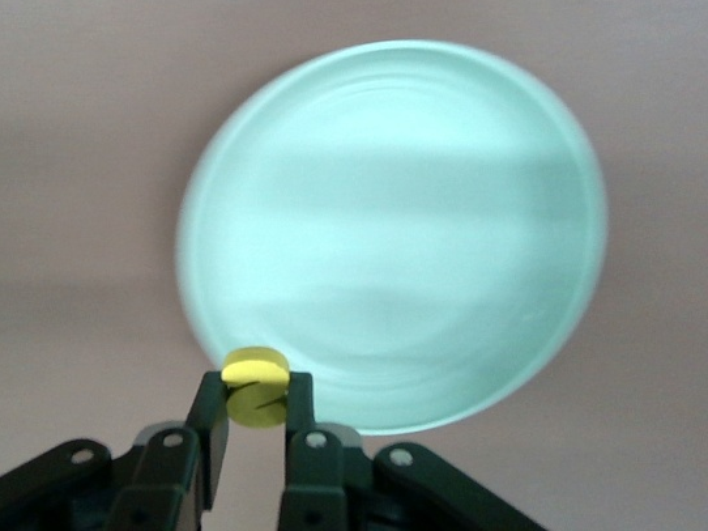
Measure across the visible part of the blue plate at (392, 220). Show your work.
Actual span ≈ 19.7 cm
Edge pixels: (217, 134), (573, 326)
Apparent span = √((573 − 217)² + (326 − 134)²) = 404 px
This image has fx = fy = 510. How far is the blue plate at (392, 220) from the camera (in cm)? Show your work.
Depth = focal length × actual span ÷ apparent span = 510 × 19.7 ÷ 404 = 24.9 cm
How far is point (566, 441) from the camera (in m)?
0.304
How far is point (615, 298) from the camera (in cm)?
27.6
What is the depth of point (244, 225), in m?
0.253
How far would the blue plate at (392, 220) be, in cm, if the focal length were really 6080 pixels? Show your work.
Depth = focal length × actual span ÷ apparent span = 6080 × 19.7 ÷ 404 = 296.5 cm
